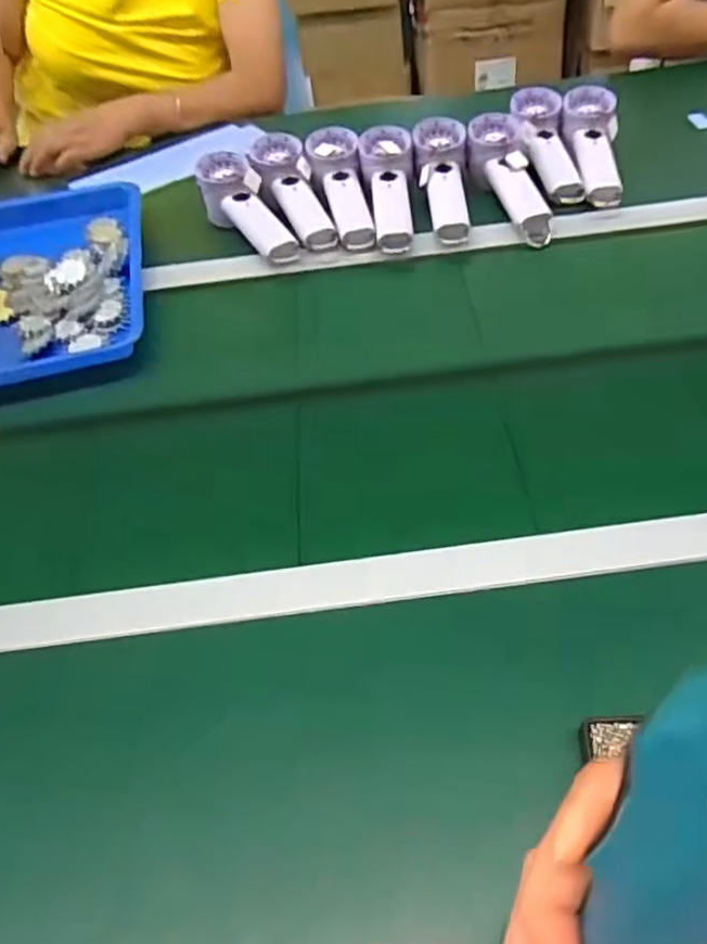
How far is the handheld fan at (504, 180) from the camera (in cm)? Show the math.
Edges: (478, 115), (535, 248)
Actual span ≈ 17.1 cm
Span in the image = √((535 − 478)² + (248 − 115)²) = 145 px
Focal length ≈ 660 px
Distance from the camera = focal length × actual span / span in the image = 660 × 17.1 / 145 = 77.8 cm
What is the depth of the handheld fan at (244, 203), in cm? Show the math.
Edges: (206, 154), (275, 265)
Actual span ≈ 15.1 cm
Span in the image = √((275 − 206)² + (265 − 154)²) = 131 px
Distance from the camera = focal length × actual span / span in the image = 660 × 15.1 / 131 = 76.1 cm
